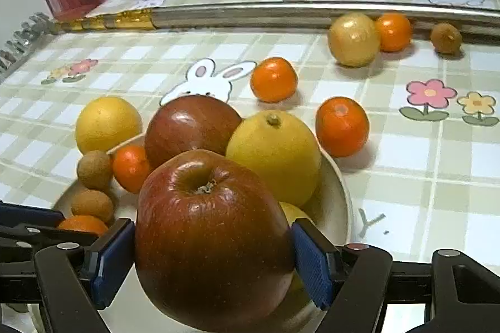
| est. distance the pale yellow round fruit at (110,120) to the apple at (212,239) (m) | 0.209 |
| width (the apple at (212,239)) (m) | 0.048 |
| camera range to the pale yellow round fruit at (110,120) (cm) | 30.5 |
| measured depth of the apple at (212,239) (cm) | 11.4 |
